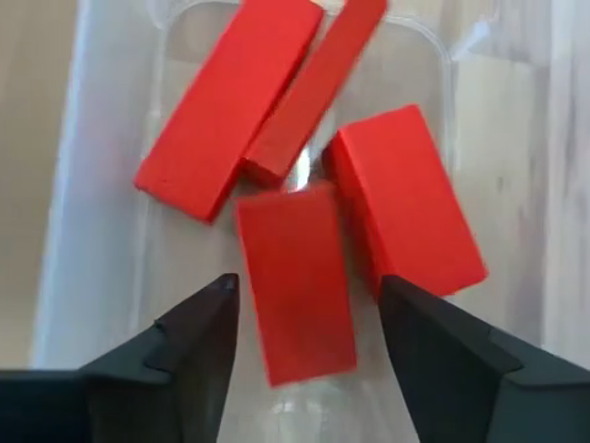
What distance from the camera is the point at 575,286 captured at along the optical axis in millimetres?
171

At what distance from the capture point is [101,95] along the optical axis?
15.1 cm

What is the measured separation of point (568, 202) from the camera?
0.176 metres

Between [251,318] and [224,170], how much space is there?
2.16 inches

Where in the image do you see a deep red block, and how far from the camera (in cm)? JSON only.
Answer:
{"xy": [298, 289], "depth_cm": 11.9}

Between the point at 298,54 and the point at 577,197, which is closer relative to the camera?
the point at 298,54

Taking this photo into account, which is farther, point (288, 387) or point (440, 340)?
point (288, 387)

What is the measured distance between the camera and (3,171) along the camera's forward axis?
0.141 m

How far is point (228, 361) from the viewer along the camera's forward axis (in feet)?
0.288

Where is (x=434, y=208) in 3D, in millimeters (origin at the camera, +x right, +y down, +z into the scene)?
(43, -4, 125)

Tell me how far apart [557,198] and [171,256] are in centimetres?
16.4

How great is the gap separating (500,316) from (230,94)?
13.6cm

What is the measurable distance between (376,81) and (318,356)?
0.377 feet

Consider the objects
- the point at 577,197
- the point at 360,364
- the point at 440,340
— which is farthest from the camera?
the point at 577,197

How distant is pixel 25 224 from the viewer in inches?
5.48

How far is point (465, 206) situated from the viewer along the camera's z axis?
0.168 m

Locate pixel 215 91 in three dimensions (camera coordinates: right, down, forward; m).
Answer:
(-0.027, -0.044, 0.136)

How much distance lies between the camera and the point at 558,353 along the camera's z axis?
0.164m
